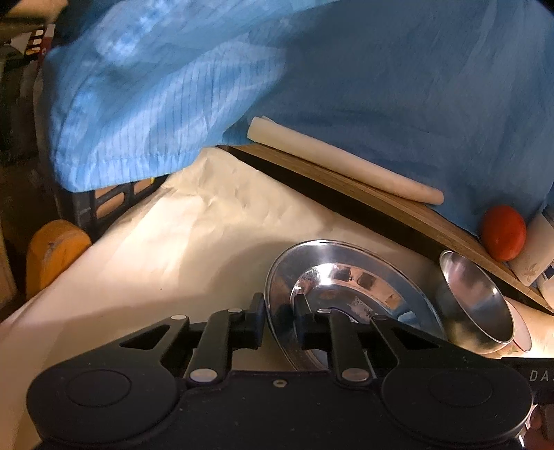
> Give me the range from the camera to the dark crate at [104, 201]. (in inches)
The depth is 6 inches.
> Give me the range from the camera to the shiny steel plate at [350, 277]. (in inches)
The depth is 8 inches.
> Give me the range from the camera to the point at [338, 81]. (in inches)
The depth is 8 inches.
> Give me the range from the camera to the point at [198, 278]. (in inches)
The depth is 7 inches.
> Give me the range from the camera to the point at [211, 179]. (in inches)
The depth is 9 inches.
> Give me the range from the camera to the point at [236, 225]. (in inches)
The depth is 9 inches.
